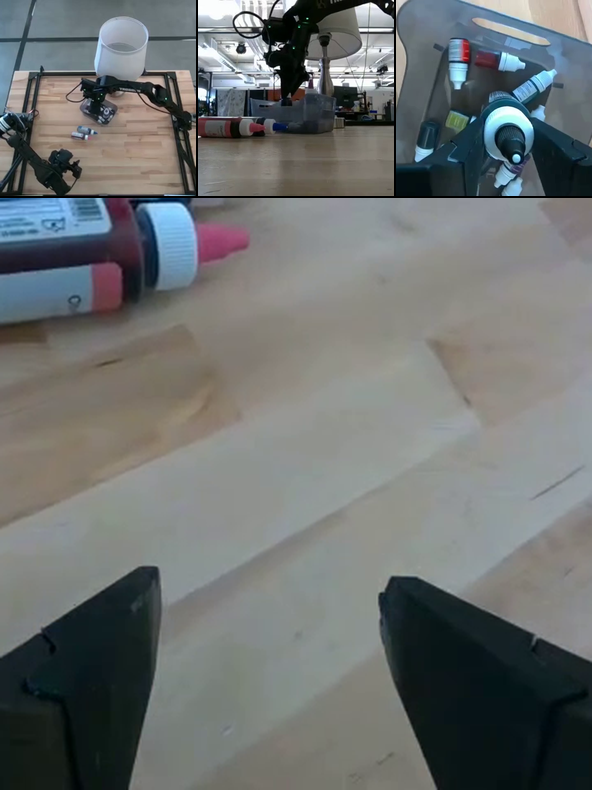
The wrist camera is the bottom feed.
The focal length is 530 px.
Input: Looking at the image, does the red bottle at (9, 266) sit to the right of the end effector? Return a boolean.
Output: false
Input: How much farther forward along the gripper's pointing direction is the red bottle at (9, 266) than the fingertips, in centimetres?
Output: 6.9 centimetres
